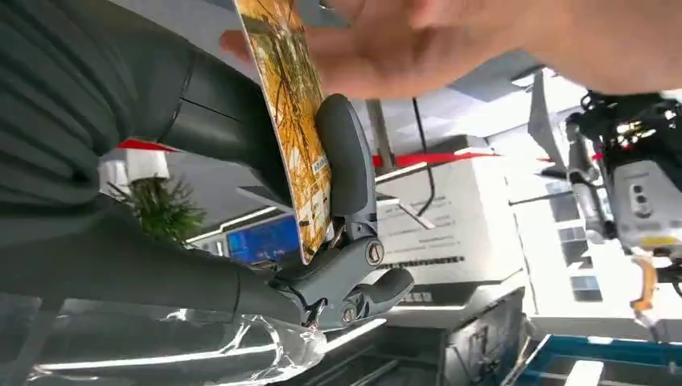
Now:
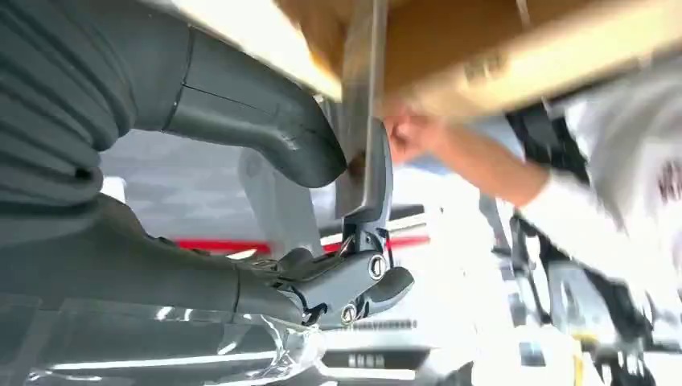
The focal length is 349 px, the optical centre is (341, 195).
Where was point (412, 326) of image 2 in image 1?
[460, 261]
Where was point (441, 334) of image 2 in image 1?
[489, 269]
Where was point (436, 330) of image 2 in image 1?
[483, 264]
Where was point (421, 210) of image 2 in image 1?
[465, 142]
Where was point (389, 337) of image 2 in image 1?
[435, 274]
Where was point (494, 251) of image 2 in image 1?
[543, 174]
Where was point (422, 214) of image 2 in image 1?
[466, 147]
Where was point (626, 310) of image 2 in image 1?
out of view
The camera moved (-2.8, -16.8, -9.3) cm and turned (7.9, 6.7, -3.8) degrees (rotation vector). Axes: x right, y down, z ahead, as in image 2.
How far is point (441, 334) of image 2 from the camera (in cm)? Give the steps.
In image 1: (489, 269)
Lens distortion: small
Corrected for the turn = (489, 269) rotated by (-7.9, -6.7, 3.8) degrees = (441, 325)
Parallax in y = 325 - 334 = -9 px, too small to triangulate
Estimated depth ≈ 480.2 cm
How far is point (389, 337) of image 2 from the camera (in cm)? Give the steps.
In image 1: (435, 274)
Lens distortion: small
Corrected for the turn = (435, 274) rotated by (-7.9, -6.7, 3.8) degrees = (388, 329)
Parallax in y = 329 - 337 = -8 px, too small to triangulate
Estimated depth ≈ 511.6 cm
